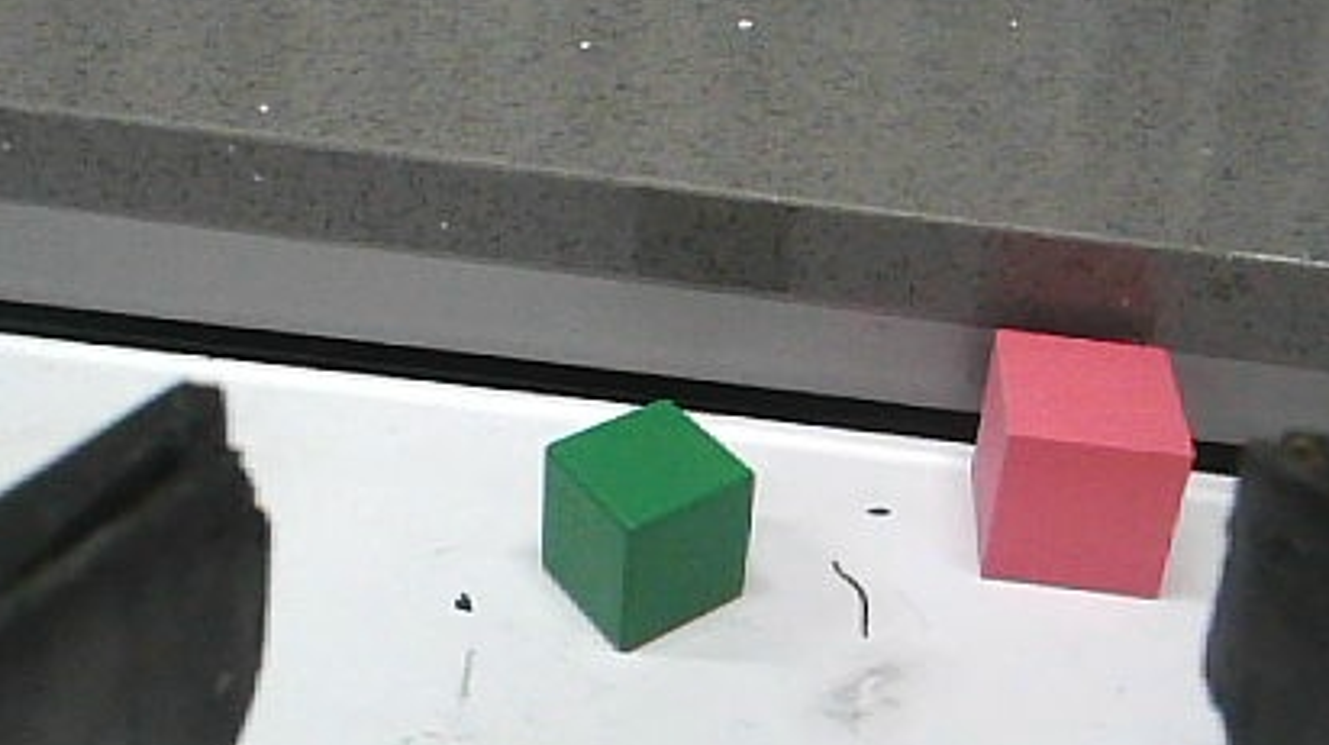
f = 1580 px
1. Is the horizontal gap from the red block at pixel (1082, 462) to the left edge bigger than half the image width?
Yes
2. If I put my fingers on the left side of the red block at pixel (1082, 462), from the camera's view, are they between the red block at pixel (1082, 462) and the green cube at pixel (646, 501)?
Yes
